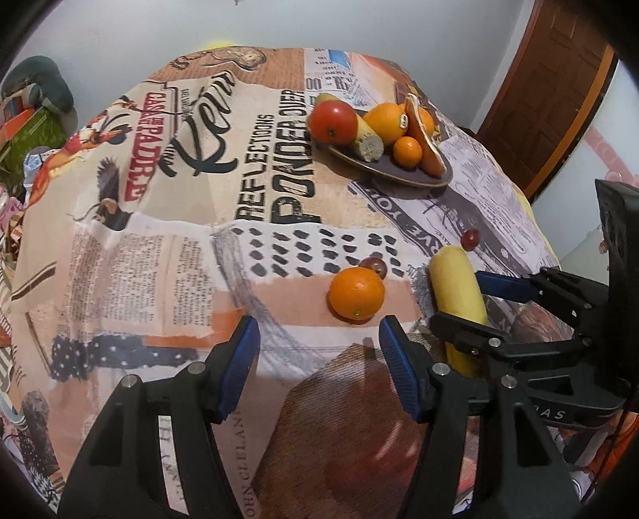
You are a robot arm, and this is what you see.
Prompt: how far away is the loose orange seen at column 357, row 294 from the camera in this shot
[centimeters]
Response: The estimated depth of the loose orange seen at column 357, row 294 from the camera is 13.7 cm.

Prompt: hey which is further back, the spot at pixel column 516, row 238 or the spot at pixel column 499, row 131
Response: Between the spot at pixel column 516, row 238 and the spot at pixel column 499, row 131, the greater distance from the camera belongs to the spot at pixel column 499, row 131.

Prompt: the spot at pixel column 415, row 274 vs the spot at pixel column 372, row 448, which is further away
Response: Of the spot at pixel column 415, row 274 and the spot at pixel column 372, row 448, the one with the larger depth is the spot at pixel column 415, row 274.

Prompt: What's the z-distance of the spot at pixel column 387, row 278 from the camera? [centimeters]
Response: The image puts the spot at pixel column 387, row 278 at a depth of 17.6 cm.

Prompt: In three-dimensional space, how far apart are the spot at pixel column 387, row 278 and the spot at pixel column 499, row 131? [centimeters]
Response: Between the spot at pixel column 387, row 278 and the spot at pixel column 499, row 131, the distance is 224.1 cm.

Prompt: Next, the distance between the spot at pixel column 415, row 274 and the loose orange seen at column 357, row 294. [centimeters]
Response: The distance separating the spot at pixel column 415, row 274 and the loose orange seen at column 357, row 294 is roughly 7.1 cm.

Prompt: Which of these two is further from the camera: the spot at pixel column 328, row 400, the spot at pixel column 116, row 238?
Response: Of the spot at pixel column 328, row 400 and the spot at pixel column 116, row 238, the more remote from the camera is the spot at pixel column 116, row 238.

